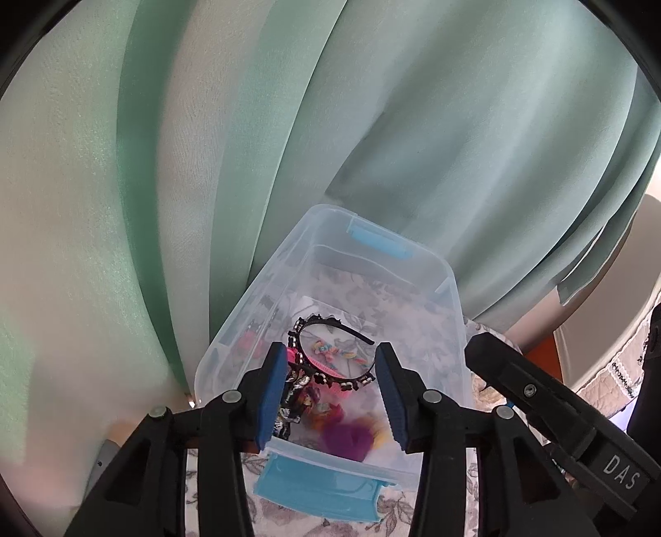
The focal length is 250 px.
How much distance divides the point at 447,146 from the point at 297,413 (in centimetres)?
38.4

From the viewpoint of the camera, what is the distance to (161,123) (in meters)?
0.105

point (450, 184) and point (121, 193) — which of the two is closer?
point (121, 193)

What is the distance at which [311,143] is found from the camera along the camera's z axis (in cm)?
30.2

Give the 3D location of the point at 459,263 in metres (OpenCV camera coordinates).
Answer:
(0.241, -0.037, 0.433)

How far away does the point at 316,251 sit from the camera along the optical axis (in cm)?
37.4

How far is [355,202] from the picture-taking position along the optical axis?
38.6 cm

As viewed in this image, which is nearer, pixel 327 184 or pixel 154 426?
pixel 154 426

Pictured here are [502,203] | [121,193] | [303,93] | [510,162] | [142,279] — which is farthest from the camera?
[502,203]

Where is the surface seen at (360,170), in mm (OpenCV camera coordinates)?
(44, -168, 349)

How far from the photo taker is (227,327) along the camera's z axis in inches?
6.33

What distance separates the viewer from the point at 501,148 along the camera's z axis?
25.9 cm

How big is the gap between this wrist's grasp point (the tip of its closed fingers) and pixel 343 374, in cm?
22.4

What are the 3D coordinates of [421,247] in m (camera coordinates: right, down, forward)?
(0.127, -0.050, 0.338)

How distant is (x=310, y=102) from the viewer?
0.259 meters

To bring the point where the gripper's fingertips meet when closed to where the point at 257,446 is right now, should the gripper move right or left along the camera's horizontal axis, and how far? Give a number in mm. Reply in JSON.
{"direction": "left", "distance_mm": 22}

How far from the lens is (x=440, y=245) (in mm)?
407

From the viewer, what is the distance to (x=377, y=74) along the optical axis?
9.25 inches

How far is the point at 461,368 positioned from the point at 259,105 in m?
0.330

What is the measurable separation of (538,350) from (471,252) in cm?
36.0

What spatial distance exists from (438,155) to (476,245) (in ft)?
0.617

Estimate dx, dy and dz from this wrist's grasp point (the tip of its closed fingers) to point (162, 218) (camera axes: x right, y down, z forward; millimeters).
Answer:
(-120, -81, 17)

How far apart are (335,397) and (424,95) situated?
0.401 meters

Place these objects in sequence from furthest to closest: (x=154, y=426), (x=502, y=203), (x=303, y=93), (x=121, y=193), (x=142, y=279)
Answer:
(x=502, y=203)
(x=303, y=93)
(x=142, y=279)
(x=121, y=193)
(x=154, y=426)

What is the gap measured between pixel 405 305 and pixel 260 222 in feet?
1.009

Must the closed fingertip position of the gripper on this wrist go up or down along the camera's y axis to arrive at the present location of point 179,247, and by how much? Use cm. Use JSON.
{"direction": "up", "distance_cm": 6.3}
